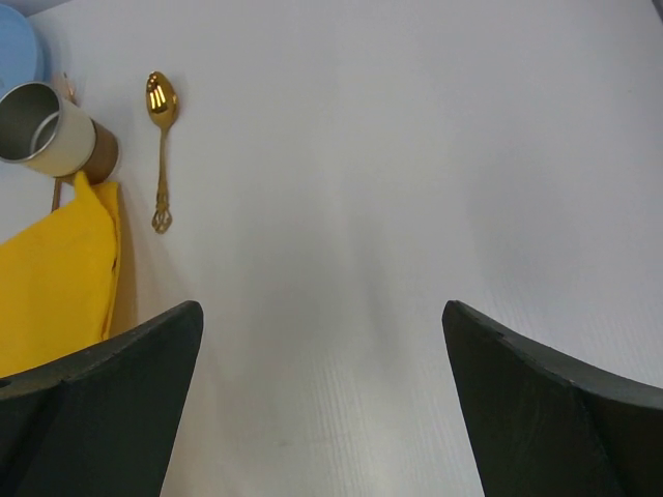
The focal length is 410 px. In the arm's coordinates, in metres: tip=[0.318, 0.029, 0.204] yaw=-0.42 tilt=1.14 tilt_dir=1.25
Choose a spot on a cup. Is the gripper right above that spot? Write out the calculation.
Cup: pixel (31, 140)
Where the gripper would land: (373, 335)
Gap right in the picture ≈ -0.314 m
Gap up in the picture ≈ 0.180 m
Picture right, in the arm's axes = (cos(yaw), sin(yaw)) = (cos(-0.42), sin(-0.42)) = (0.913, -0.408)
Picture up, in the arm's axes = (-sin(yaw), cos(yaw)) = (0.408, 0.913)
Move = gap right · picture right + gap up · picture up = -0.314 · (0.913, -0.408) + 0.180 · (0.408, 0.913) = (-0.213, 0.292) m
Goal = tip + move = (0.318, 0.029) + (-0.213, 0.292) = (0.105, 0.321) m
Length of the move = √((-0.213)² + 0.292²) = 0.361 m
Lined up (within 0.02 m)? 0.361 ≥ 0.02, so no
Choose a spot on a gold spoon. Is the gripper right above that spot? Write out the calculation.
Gold spoon: pixel (160, 93)
Where the gripper would land: (373, 335)
Gap right in the picture ≈ -0.203 m
Gap up in the picture ≈ 0.234 m
Picture right, in the arm's axes = (cos(yaw), sin(yaw)) = (cos(-0.42), sin(-0.42)) = (0.913, -0.408)
Picture up, in the arm's axes = (-sin(yaw), cos(yaw)) = (0.408, 0.913)
Move = gap right · picture right + gap up · picture up = -0.203 · (0.913, -0.408) + 0.234 · (0.408, 0.913) = (-0.090, 0.296) m
Goal = tip + move = (0.318, 0.029) + (-0.090, 0.296) = (0.228, 0.325) m
Length of the move = √((-0.090)² + 0.296²) = 0.309 m
Lined up (within 0.02 m)? 0.309 ≥ 0.02, so no
